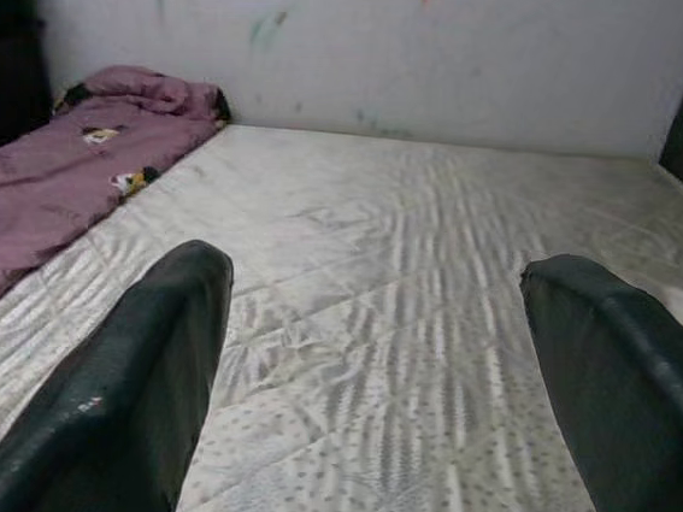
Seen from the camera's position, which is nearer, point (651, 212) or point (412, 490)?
point (412, 490)

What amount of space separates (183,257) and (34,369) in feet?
2.15

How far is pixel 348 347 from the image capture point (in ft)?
2.21

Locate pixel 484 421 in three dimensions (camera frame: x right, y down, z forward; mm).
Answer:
(168, 193, 578)

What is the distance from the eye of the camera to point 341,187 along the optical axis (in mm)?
1112

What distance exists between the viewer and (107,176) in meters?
1.05

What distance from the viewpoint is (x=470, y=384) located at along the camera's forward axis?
2.047 feet

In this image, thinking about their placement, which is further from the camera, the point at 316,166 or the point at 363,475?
the point at 316,166

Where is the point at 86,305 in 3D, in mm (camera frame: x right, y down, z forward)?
(-380, 73, 729)

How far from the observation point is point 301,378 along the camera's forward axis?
62.0 cm

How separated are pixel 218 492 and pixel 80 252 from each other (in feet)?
1.79

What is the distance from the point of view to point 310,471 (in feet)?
1.68

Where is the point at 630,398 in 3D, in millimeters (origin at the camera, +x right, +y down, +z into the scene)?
(40, 19, 68)

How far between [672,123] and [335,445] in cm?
127.4

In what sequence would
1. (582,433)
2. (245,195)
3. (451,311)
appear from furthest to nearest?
1. (245,195)
2. (451,311)
3. (582,433)

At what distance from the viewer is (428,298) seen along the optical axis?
30.41 inches

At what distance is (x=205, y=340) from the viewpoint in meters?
0.09

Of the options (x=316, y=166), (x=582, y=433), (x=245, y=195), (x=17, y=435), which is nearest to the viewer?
(x=17, y=435)

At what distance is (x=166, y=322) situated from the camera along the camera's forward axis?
0.07 m

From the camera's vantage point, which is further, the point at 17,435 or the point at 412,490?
the point at 412,490

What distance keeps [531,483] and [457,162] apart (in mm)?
906

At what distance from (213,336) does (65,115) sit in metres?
1.59

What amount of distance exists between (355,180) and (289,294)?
18.28 inches
